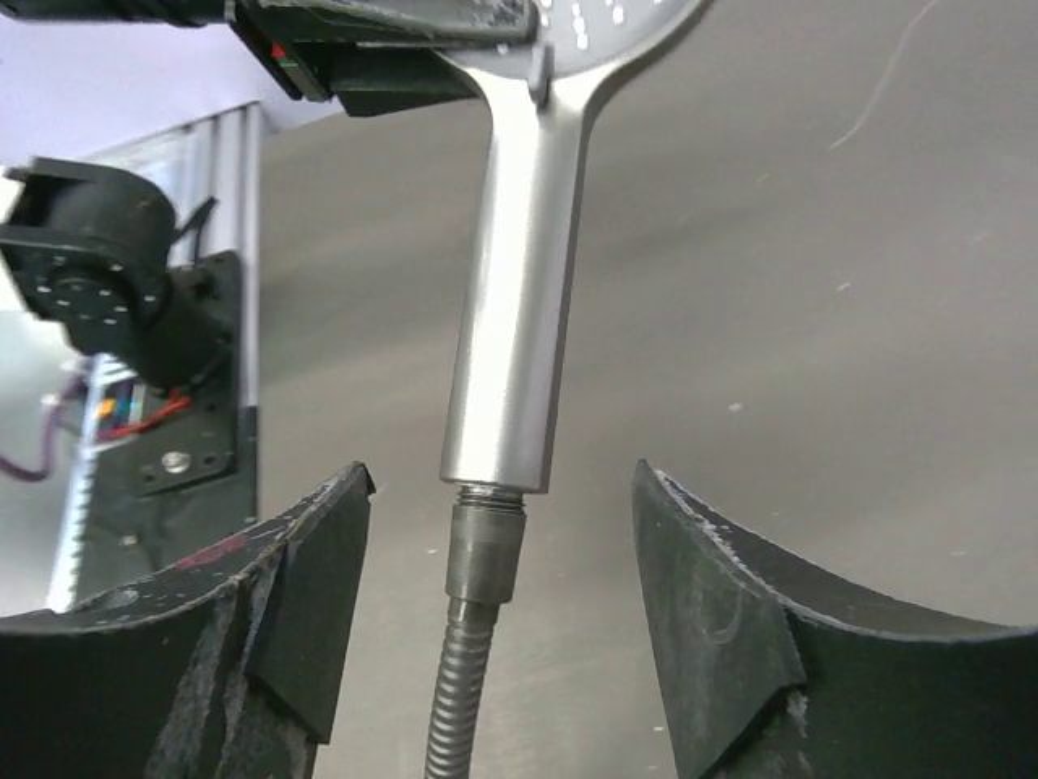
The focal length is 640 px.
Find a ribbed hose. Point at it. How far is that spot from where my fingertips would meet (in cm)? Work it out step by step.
Where the fingertips would meet: pixel (502, 481), depth ~ 14.9 cm
Ribbed hose: pixel (471, 620), depth ~ 17.2 cm
Forward = object depth - fingertip depth = 17.2 - 14.9 = 2.3 cm
Right of the fingertips ~ -0.9 cm
Down from the fingertips ~ 4.1 cm
Distance = sqrt(forward**2 + right**2 + down**2) = sqrt(2.3**2 + (-0.9)**2 + 4.1**2) = 4.8 cm
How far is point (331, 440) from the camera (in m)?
0.398
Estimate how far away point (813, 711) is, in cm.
6.2
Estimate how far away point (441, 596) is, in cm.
33.3
